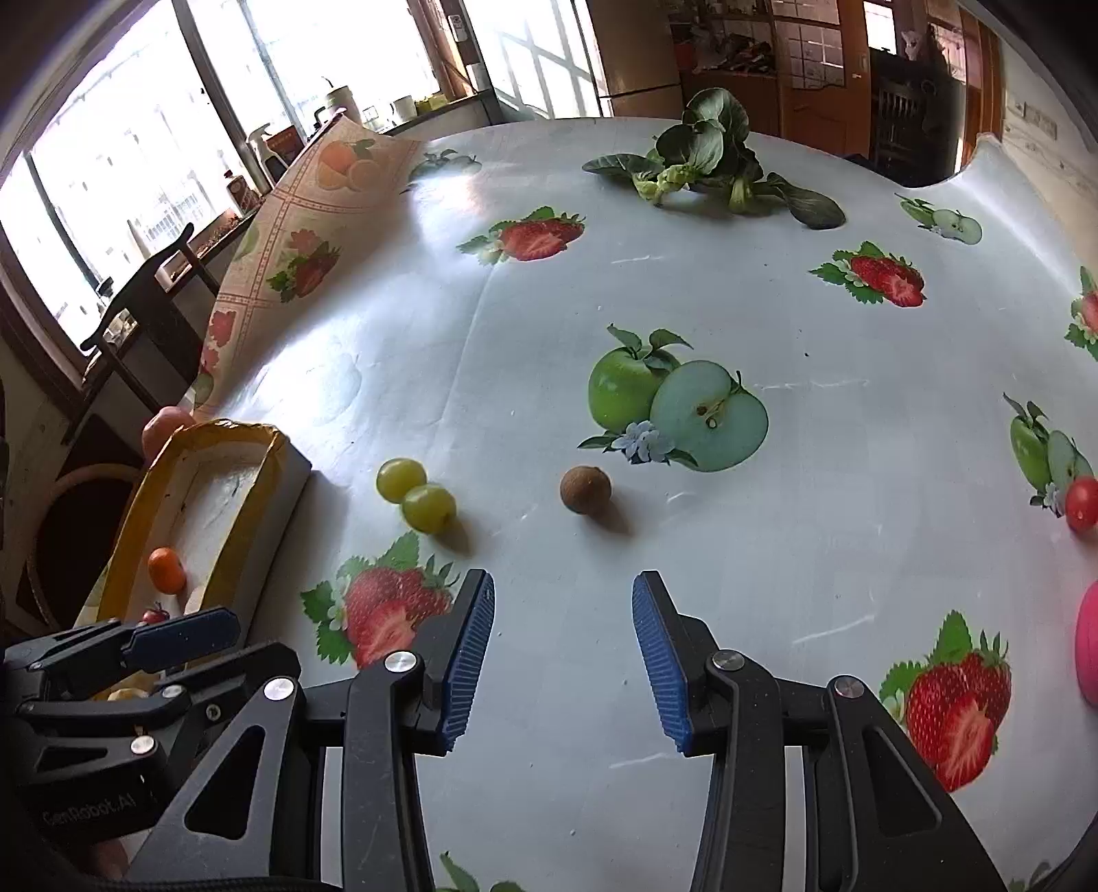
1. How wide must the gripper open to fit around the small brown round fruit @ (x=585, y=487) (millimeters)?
21 mm.
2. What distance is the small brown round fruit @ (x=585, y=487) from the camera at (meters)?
0.174 m.
